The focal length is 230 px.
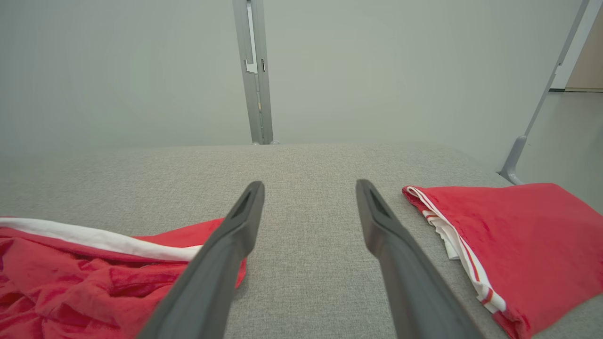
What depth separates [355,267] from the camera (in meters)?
0.225

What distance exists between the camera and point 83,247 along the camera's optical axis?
0.198 meters

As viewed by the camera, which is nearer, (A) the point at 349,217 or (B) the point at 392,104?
(A) the point at 349,217

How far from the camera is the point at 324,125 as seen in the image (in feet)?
2.566

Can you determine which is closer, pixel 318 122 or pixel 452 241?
pixel 452 241

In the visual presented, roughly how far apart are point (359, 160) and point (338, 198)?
125 millimetres

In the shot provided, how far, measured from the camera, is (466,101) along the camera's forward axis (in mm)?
750

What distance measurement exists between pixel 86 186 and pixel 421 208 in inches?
19.28

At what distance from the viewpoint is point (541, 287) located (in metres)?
0.187

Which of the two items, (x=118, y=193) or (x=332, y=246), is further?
(x=118, y=193)

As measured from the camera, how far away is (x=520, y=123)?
2.575 feet

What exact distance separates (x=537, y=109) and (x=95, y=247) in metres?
1.174

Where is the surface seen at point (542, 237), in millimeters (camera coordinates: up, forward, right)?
(-69, 228, 248)

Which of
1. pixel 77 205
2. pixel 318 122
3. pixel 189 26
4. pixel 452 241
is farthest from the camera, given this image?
pixel 318 122

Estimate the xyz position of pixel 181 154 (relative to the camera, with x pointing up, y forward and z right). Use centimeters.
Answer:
(3.0, 43.9, -23.0)

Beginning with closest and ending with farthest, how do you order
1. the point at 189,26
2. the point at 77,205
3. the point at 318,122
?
the point at 77,205 < the point at 189,26 < the point at 318,122

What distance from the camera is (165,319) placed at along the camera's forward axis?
0.176ft

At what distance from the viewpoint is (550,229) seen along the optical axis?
0.235 metres

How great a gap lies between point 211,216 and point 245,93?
0.527 meters

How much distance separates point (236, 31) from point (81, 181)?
0.514m

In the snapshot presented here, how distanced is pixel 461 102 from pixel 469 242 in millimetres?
697

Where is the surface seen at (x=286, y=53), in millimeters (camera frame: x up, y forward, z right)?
(341, 671, -46)

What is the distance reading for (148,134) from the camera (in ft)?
2.495
